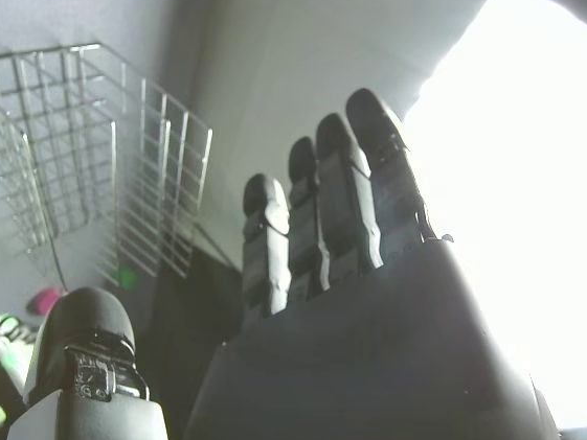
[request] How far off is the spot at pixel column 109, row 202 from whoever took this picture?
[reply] roughly 45.5 centimeters
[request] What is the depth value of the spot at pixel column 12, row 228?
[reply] roughly 35.9 centimeters
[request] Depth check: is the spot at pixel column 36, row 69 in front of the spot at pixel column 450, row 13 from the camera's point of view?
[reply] yes
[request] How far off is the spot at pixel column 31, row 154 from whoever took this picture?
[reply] roughly 33.1 centimeters
